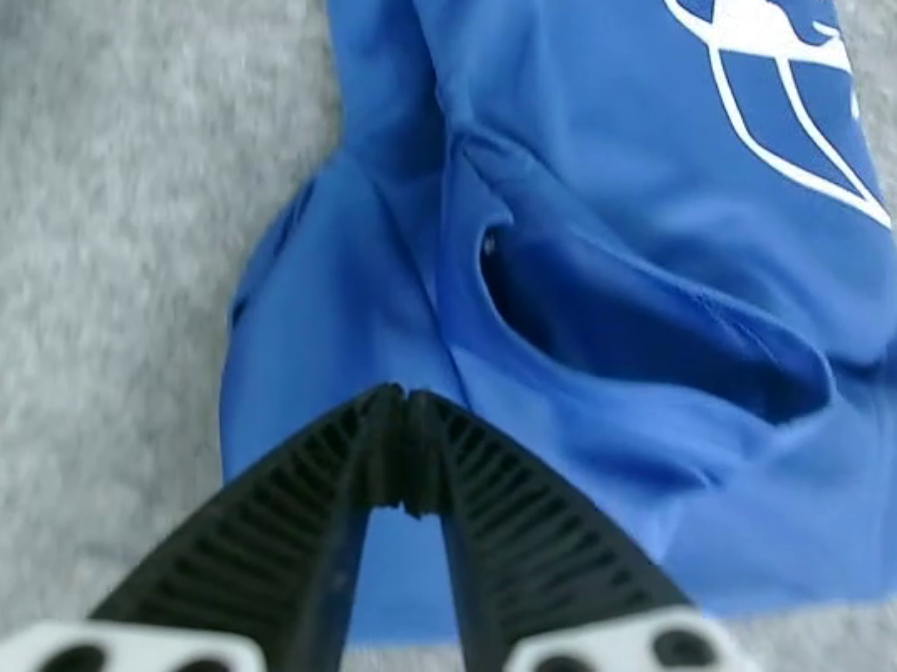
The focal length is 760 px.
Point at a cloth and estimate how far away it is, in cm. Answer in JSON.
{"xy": [619, 294], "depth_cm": 20.0}
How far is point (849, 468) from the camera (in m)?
0.207
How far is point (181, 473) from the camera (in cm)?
19.2
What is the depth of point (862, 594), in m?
0.210
